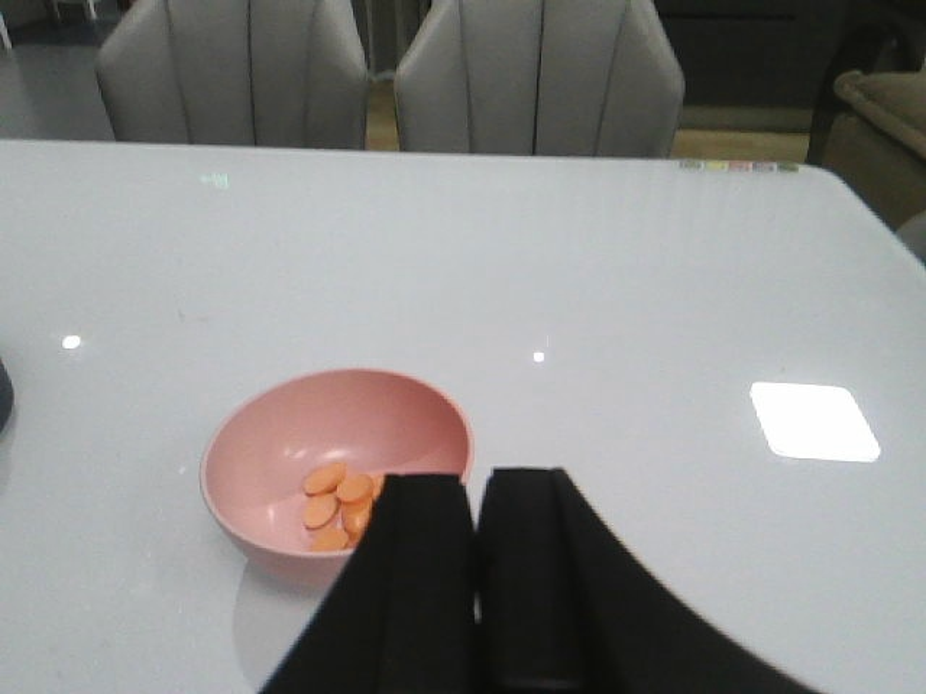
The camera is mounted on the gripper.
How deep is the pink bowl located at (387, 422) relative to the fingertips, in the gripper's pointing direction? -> 0.28 m
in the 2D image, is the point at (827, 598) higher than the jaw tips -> no
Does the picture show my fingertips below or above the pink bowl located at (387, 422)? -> below
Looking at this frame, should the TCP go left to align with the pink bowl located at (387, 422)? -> yes
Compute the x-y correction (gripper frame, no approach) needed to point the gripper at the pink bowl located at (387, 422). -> left 0.05 m, then down 0.13 m
